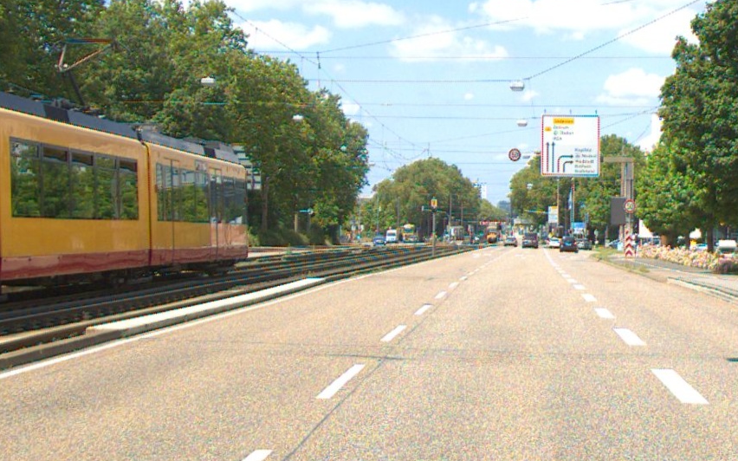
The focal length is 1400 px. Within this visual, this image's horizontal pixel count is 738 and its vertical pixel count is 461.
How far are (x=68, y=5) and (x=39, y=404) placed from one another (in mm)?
51259

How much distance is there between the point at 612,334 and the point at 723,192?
132ft

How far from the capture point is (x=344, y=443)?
399 inches

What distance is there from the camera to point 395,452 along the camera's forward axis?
957cm

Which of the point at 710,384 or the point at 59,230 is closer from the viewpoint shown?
the point at 710,384

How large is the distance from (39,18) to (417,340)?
1713 inches

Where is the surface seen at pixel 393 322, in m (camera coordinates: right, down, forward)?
(0.40, 1.40, 22.25)

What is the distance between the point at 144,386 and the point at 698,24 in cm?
4046

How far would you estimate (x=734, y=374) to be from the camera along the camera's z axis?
14.6 meters

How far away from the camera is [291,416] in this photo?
37.5 feet

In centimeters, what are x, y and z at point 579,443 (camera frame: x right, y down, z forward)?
(152, 148, 1008)

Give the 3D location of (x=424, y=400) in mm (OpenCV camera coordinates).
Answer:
(495, 1457, 12613)

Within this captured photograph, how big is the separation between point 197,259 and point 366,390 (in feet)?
84.7

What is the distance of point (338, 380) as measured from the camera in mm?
14054

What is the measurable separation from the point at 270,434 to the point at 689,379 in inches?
216

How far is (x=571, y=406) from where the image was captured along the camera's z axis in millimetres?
12103

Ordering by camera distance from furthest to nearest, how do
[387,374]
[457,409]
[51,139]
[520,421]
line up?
1. [51,139]
2. [387,374]
3. [457,409]
4. [520,421]

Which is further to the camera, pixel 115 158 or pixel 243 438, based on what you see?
pixel 115 158

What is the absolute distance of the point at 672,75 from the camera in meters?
51.5

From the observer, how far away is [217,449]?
32.2ft

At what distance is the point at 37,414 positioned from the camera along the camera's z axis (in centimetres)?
1148

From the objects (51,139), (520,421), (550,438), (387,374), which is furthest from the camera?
(51,139)

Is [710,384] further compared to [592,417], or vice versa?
[710,384]
